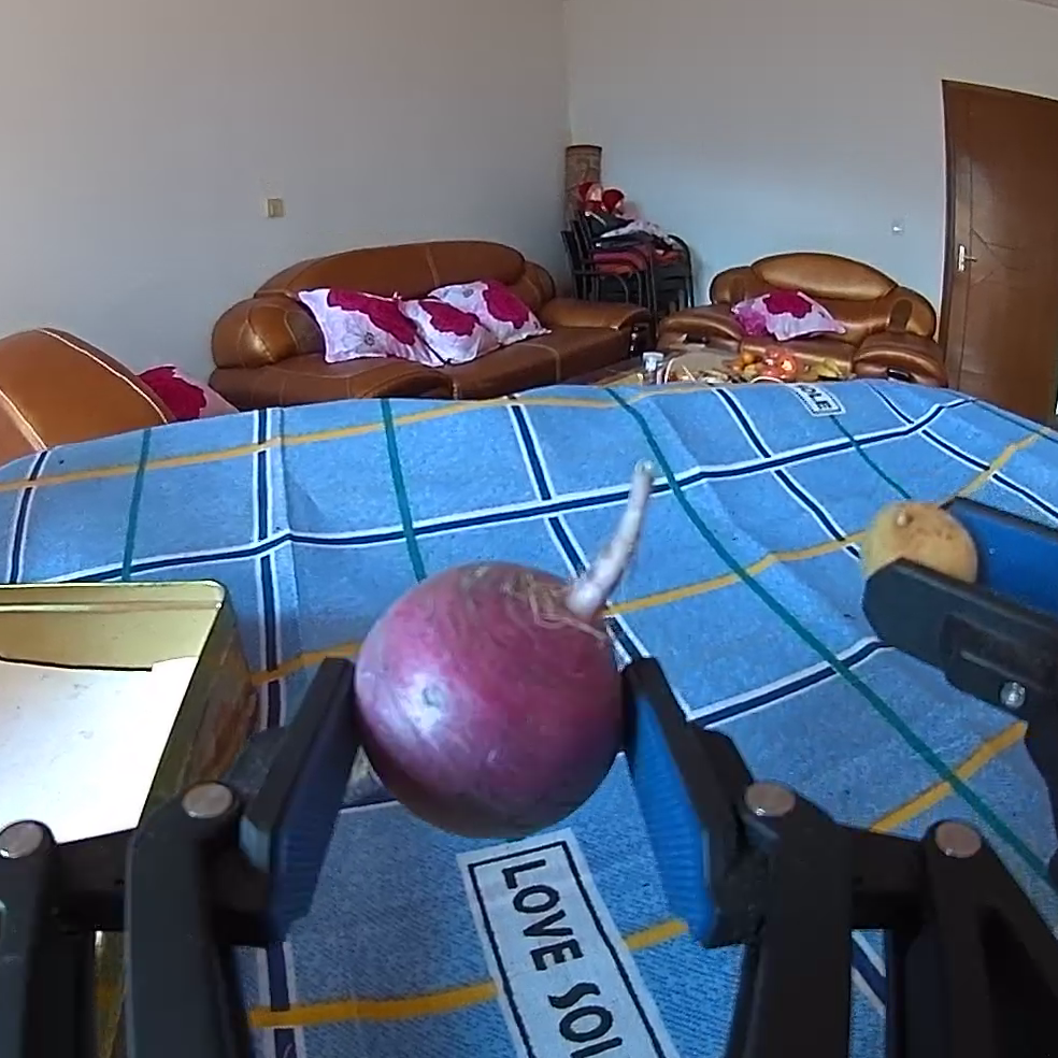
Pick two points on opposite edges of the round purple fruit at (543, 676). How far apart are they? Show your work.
Actual span ≈ 4.2 cm
Edge pixels: (482, 562), (601, 784)
Apparent span = √((601 - 482)² + (784 - 562)²) = 252 px
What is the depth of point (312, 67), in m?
2.471
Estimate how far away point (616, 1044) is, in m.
0.120
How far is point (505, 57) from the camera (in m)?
3.405
